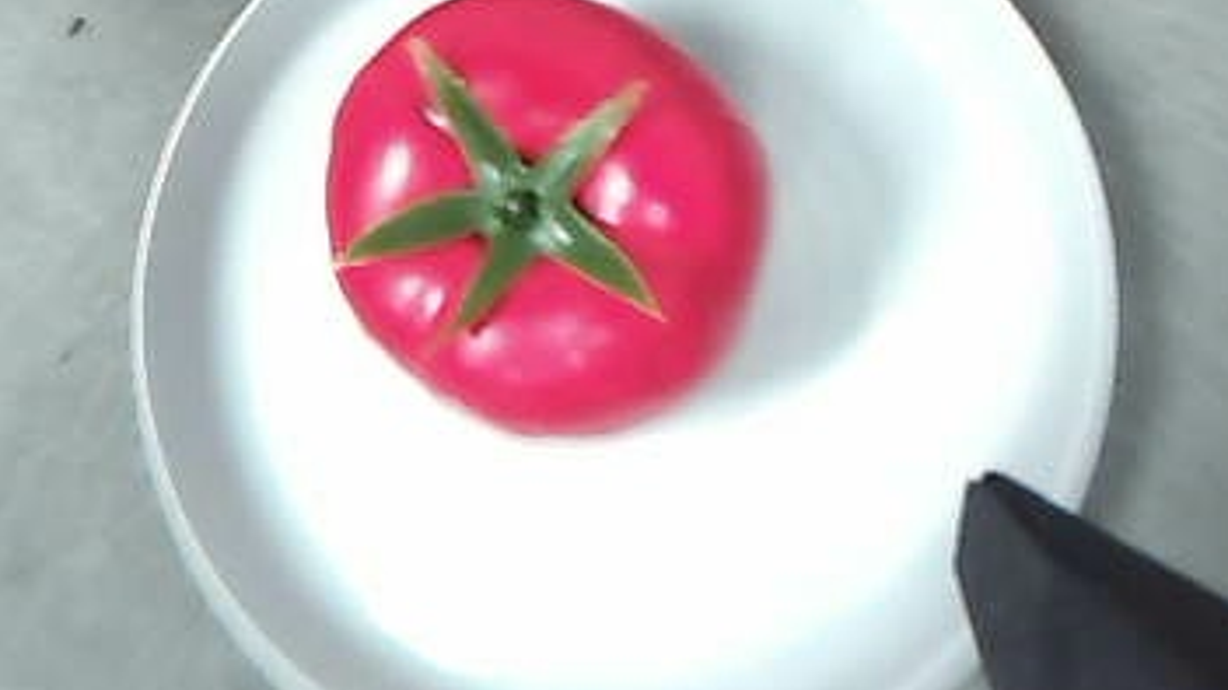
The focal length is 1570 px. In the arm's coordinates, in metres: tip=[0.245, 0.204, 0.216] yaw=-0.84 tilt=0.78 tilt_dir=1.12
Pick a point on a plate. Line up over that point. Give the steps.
Plate: pixel (837, 576)
Where the gripper would land: (761, 632)
Gap right in the picture ≈ 0.014 m
Gap up in the picture ≈ 0.010 m
Picture right, in the arm's axes = (cos(yaw), sin(yaw)) = (cos(-0.84), sin(-0.84)) = (0.667, -0.745)
Picture up, in the arm's axes = (-sin(yaw), cos(yaw)) = (0.745, 0.667)
Move = gap right × picture right + gap up × picture up = 0.014 × (0.667, -0.745) + 0.010 × (0.745, 0.667) = (0.017, -0.004) m
New position = tip + move = (0.245, 0.204) + (0.017, -0.004) = (0.262, 0.200) m
Length of the move = √(0.017² + (-0.004)²) = 0.017 m
Lined up before moving (within 0.02 m)? 0.017 < 0.02, so yes
